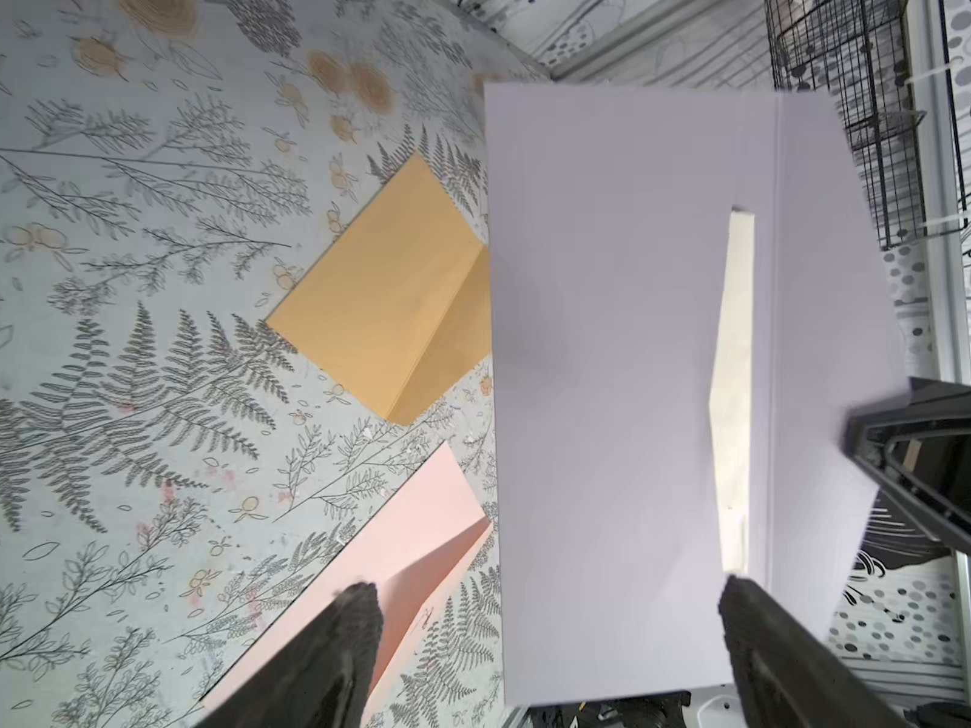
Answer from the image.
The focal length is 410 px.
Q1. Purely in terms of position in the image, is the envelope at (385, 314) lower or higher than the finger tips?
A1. higher

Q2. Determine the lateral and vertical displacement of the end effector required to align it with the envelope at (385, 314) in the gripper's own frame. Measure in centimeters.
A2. 13.6 cm to the left, then 3.4 cm down

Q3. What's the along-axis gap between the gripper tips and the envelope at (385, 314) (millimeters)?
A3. 270 mm

